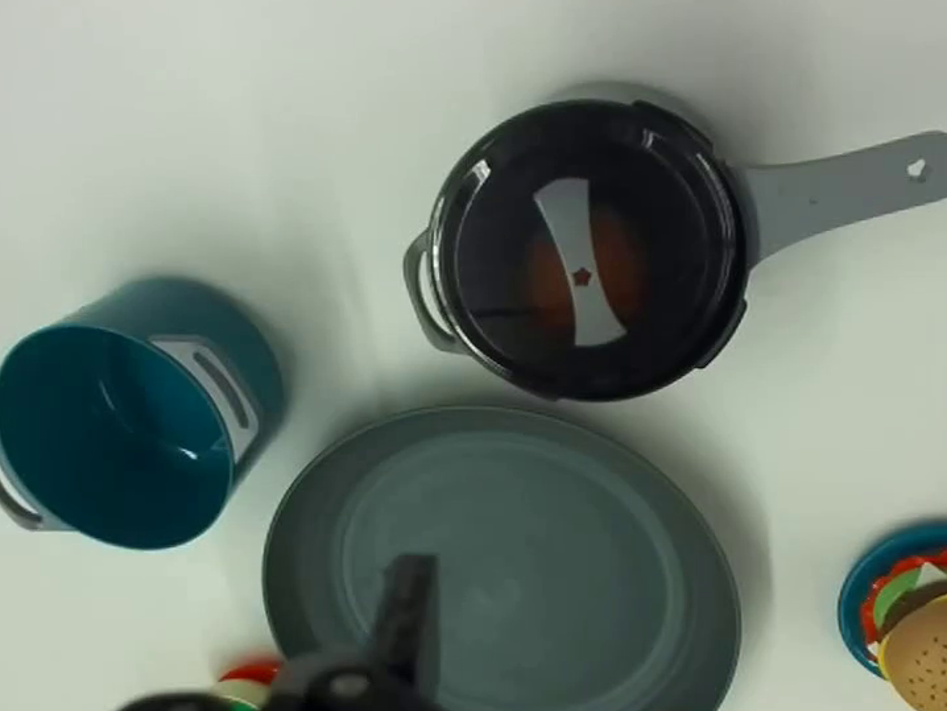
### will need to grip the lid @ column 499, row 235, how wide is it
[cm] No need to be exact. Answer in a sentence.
The width of the lid @ column 499, row 235 is 11 cm.

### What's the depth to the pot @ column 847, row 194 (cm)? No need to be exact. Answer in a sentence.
The camera is separated from the pot @ column 847, row 194 by 34 cm.

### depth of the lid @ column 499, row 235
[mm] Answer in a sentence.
In this image, the depth of the lid @ column 499, row 235 is roughly 345 mm.

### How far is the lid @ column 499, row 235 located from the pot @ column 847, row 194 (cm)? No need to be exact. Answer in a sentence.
The vector from the lid @ column 499, row 235 to the pot @ column 847, row 194 has a length of 12 cm.

